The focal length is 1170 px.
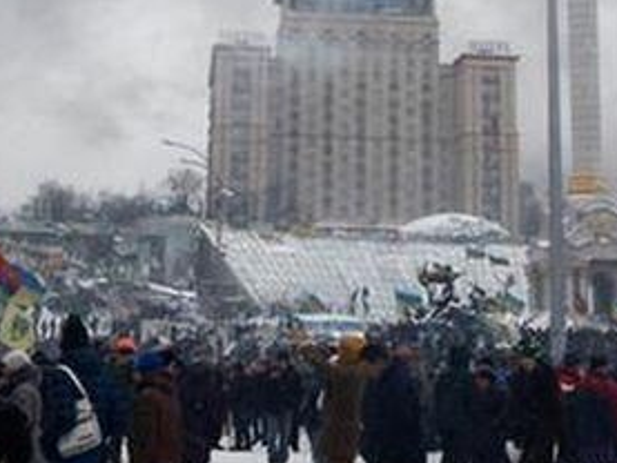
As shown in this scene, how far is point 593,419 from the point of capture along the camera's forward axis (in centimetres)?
1424

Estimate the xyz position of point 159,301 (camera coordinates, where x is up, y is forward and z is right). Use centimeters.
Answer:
(-375, 6233, -799)

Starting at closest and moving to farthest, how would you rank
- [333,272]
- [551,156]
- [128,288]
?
[551,156] → [128,288] → [333,272]

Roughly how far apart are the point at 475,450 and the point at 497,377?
1415mm

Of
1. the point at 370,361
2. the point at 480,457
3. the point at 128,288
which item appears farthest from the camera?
the point at 128,288

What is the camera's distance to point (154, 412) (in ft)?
26.8

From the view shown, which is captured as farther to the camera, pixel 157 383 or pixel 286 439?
pixel 286 439

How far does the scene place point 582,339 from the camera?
45.2 meters

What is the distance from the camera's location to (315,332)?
1875 inches

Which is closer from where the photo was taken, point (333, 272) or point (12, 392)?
point (12, 392)

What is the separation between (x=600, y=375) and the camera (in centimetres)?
1496

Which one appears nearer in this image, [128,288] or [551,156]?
[551,156]

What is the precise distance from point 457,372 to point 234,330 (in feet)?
115

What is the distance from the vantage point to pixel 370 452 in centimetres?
882

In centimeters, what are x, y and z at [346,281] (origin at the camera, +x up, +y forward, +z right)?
(-338, 7898, 255)

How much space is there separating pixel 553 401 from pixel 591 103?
7009cm

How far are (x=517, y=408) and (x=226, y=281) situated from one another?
199ft

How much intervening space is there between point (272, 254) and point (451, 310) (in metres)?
36.8

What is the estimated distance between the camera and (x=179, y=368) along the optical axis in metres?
14.0

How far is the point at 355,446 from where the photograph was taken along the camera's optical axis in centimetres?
950

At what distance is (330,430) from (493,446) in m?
6.83

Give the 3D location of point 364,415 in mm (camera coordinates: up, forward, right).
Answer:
(-1437, 9202, 434)

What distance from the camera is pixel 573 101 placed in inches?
3118
